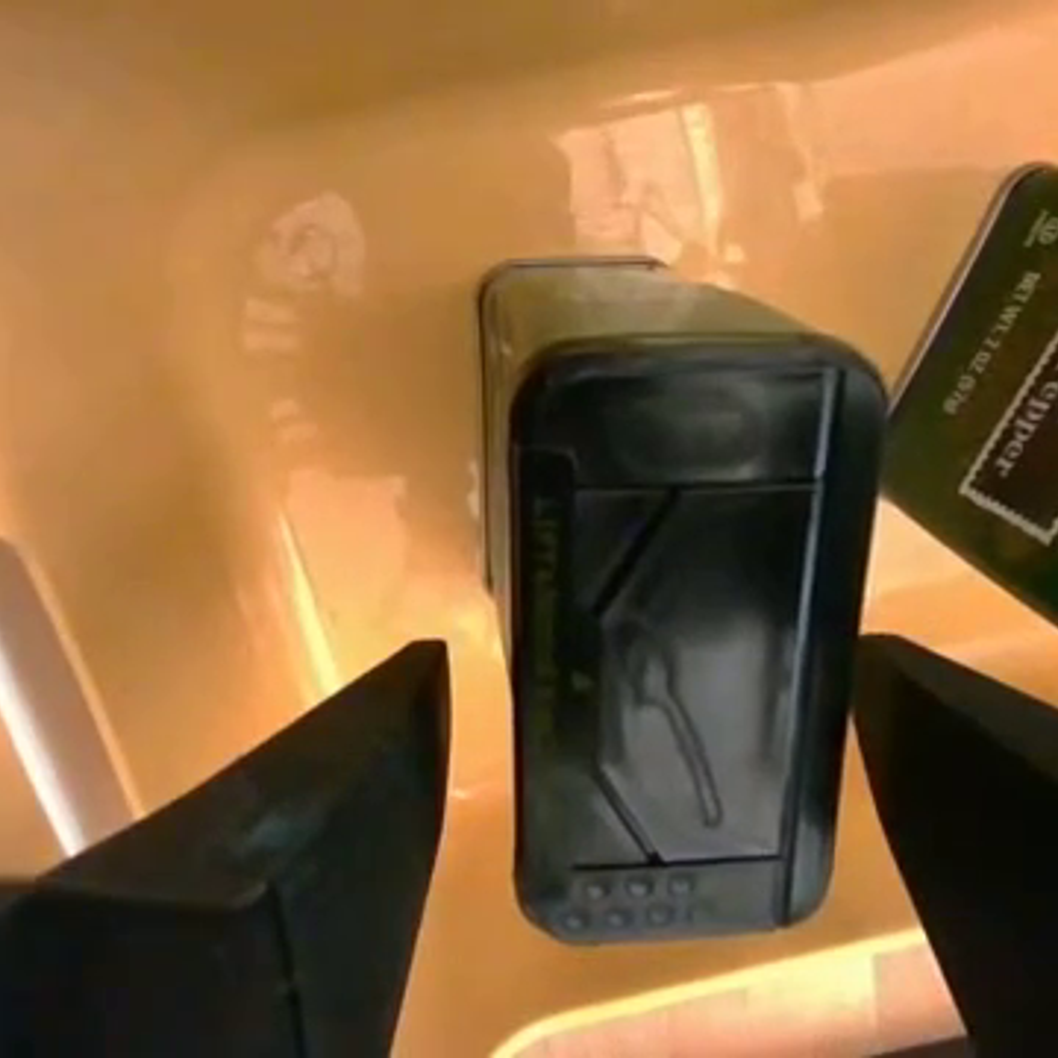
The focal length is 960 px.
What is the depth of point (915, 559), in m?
0.17
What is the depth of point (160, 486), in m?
0.14
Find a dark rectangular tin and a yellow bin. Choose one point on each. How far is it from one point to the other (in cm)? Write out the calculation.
Dark rectangular tin: pixel (686, 630), depth ≈ 8.3 cm
Yellow bin: pixel (57, 354), depth ≈ 11.3 cm
Difference across the image ≈ 7.6 cm
Depth difference = 11.3 − 8.3 = 3.0 cm
Total distance = √(difference across the image² + depth difference²) = √(7.6² + 3.0²) = 8.2 cm
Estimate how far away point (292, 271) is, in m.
0.15
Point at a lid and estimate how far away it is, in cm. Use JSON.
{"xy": [686, 824], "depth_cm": 8.8}
